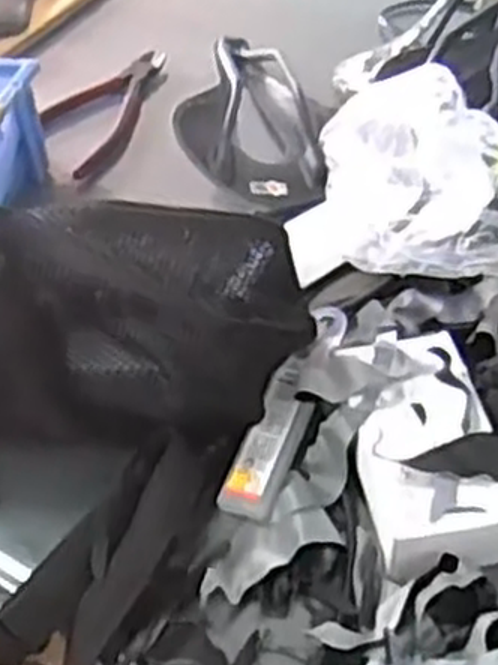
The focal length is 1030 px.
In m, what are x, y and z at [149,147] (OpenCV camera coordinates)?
(-0.077, -0.141, 0.783)

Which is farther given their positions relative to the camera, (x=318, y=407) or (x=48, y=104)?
(x=48, y=104)

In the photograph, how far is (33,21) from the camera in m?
0.893

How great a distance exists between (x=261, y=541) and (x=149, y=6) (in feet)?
1.938

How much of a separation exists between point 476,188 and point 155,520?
0.829 feet

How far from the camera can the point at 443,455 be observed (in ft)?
1.591

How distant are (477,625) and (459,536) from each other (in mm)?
37

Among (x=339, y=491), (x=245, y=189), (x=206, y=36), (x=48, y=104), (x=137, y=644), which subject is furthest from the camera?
(x=206, y=36)

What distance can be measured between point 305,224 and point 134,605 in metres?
0.256

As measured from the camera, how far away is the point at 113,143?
76.4 cm

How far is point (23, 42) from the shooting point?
0.875m

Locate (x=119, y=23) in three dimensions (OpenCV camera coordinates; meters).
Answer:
(-0.115, -0.273, 0.896)

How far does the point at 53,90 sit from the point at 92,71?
41 mm

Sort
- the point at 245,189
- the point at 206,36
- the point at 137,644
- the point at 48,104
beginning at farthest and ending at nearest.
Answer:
the point at 206,36, the point at 48,104, the point at 245,189, the point at 137,644

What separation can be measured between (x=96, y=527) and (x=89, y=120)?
1.321 feet

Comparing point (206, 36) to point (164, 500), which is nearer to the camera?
point (164, 500)

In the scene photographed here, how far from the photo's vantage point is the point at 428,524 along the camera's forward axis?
46.6 centimetres

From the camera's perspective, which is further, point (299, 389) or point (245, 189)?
point (245, 189)

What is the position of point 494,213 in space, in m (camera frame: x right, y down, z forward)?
(0.133, -0.064, 0.558)

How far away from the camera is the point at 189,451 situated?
0.488 metres

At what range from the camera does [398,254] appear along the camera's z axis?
55.7cm

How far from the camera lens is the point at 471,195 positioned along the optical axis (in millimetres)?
567

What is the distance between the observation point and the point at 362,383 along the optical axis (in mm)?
524
